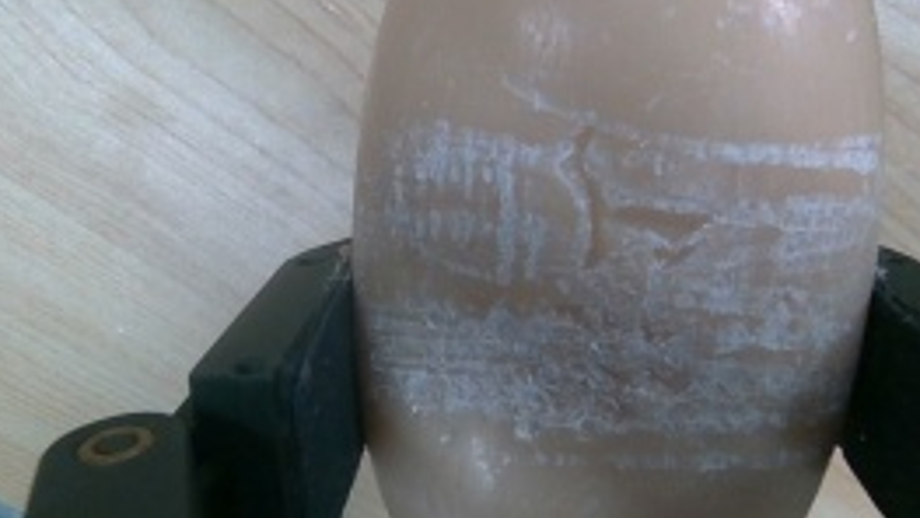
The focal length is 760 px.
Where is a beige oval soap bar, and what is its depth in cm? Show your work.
Location: (617, 232)
Edges: (355, 241), (876, 241)
Span in pixels = 876 - 355 = 521 px
Physical span ≈ 5.1 cm
Distance = focal length * physical span / span in pixels = 760 * 5.1 / 521 = 7.4 cm
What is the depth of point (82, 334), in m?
0.16
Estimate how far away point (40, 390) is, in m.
0.17
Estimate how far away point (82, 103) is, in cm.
13.8
